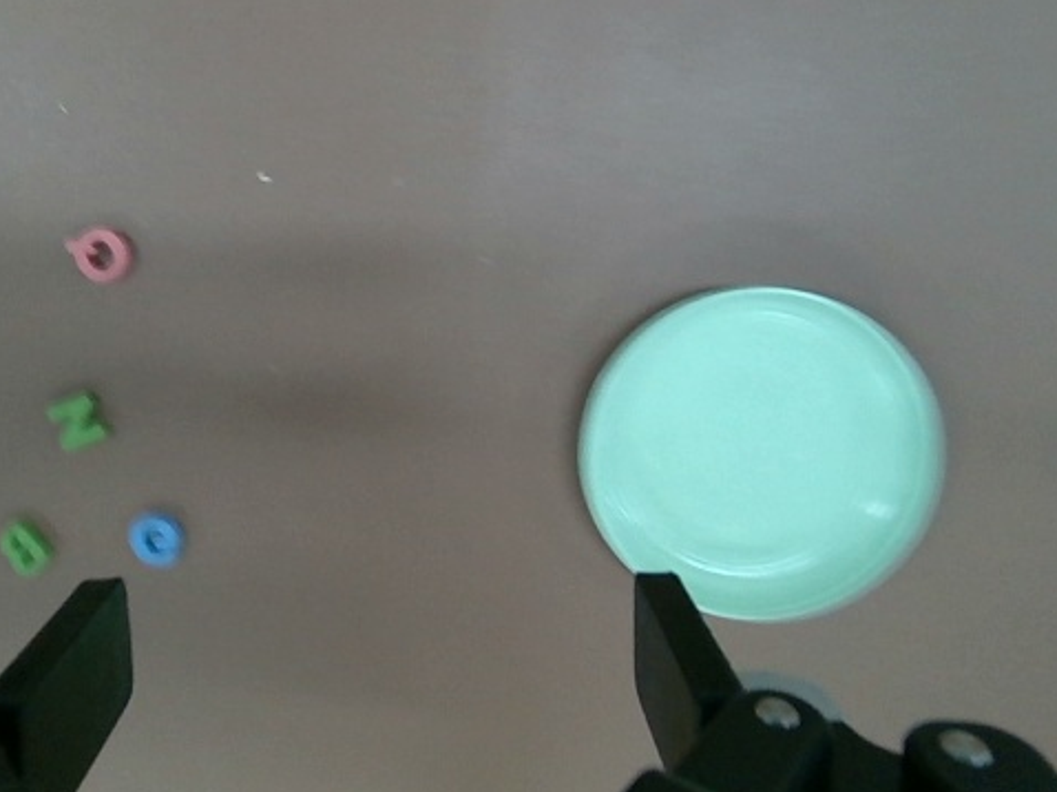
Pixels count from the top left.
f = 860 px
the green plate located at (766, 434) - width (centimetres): 20.7
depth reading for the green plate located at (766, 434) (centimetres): 51.0
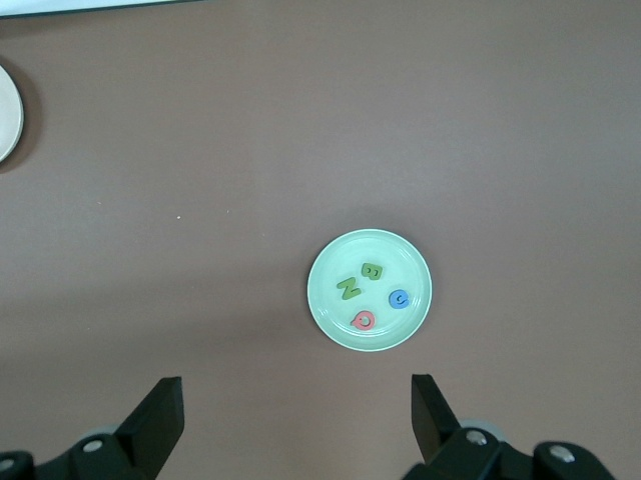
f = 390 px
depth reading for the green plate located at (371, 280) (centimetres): 63.8
